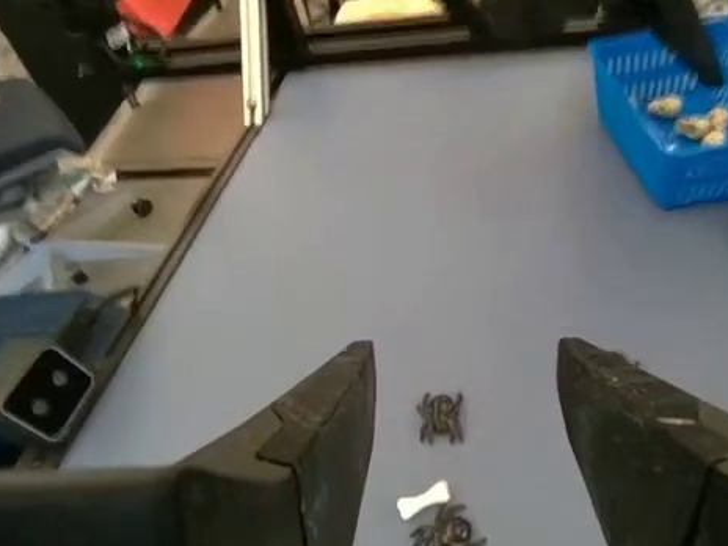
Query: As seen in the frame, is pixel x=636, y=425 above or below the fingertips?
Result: In the frame, pixel x=636, y=425 is below the fingertips.
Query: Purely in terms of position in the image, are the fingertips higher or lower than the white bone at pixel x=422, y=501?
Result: In the image, the fingertips appear higher than the white bone at pixel x=422, y=501.
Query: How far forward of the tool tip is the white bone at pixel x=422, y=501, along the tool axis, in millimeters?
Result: The white bone at pixel x=422, y=501: 96 mm.
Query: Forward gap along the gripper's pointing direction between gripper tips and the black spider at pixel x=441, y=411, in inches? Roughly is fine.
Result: The black spider at pixel x=441, y=411: 5 in.
